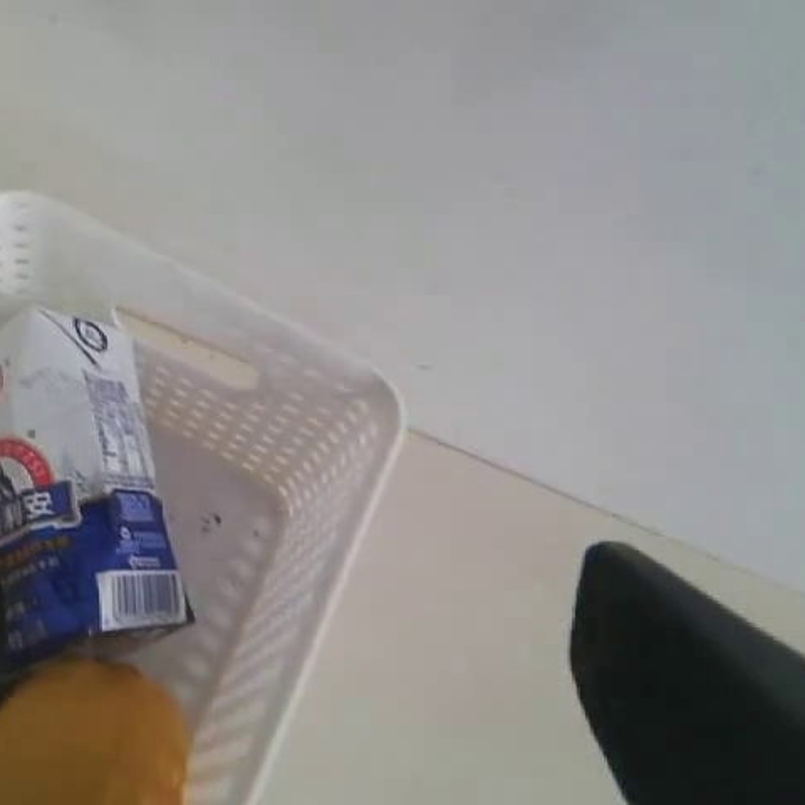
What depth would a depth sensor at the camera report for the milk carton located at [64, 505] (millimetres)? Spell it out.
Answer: Two hundred twenty-nine millimetres.
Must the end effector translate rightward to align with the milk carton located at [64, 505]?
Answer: No.
